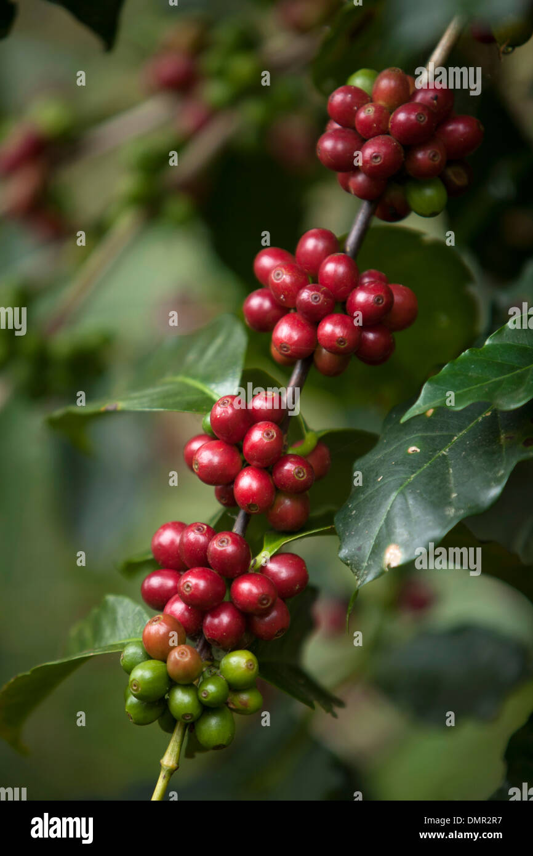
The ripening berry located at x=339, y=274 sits 0.31 metres from the camera.
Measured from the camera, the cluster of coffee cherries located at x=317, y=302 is 0.31 metres away.
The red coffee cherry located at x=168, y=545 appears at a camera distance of 0.31 metres.
